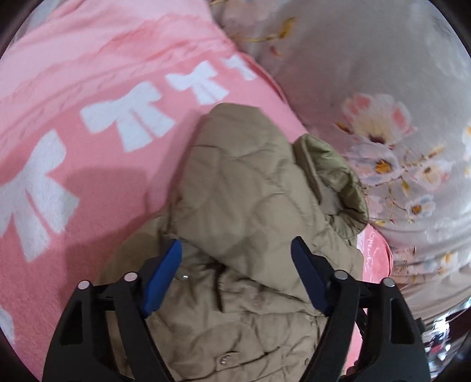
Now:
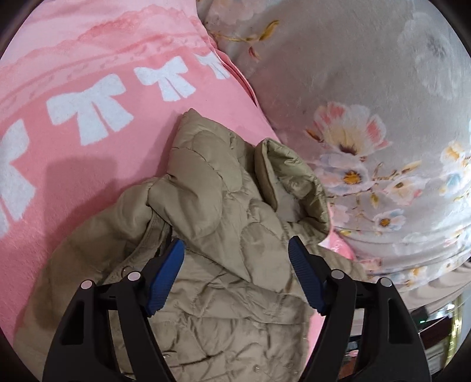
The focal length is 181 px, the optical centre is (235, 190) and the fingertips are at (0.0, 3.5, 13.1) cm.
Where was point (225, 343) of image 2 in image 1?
[282, 338]
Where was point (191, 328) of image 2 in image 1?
[252, 325]
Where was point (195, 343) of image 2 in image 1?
[255, 341]
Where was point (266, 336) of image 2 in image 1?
[316, 328]
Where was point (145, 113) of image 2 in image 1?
[185, 118]
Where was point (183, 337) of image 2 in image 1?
[244, 335]
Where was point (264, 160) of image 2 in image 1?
[305, 155]
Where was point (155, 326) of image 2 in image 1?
[218, 327]
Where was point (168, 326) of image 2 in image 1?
[231, 326]
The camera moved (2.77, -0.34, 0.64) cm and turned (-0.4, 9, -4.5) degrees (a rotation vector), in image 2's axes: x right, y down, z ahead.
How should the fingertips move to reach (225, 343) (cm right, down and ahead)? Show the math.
Same point in image 1: (282, 338)
Lens distortion: too large to triangulate
Depth ≈ 15.2 cm
Right of the camera ≈ -1.1 cm
Down from the camera ≈ 17.6 cm
Offset = (right, down, depth) − fingertips = (-1.1, 17.6, 15.2) − (0.0, 3.5, 13.1) = (-1.1, 14.1, 2.1) cm
If I closed now, would that point be between the fingertips? no
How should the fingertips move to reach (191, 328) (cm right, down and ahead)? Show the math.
Same point in image 1: (252, 325)
Lens distortion: too large to triangulate
Depth ≈ 13.9 cm
Right of the camera ≈ -4.4 cm
Down from the camera ≈ 13.8 cm
Offset = (right, down, depth) − fingertips = (-4.4, 13.8, 13.9) − (0.0, 3.5, 13.1) = (-4.4, 10.3, 0.8) cm
If I closed now, would that point be between the fingertips? no
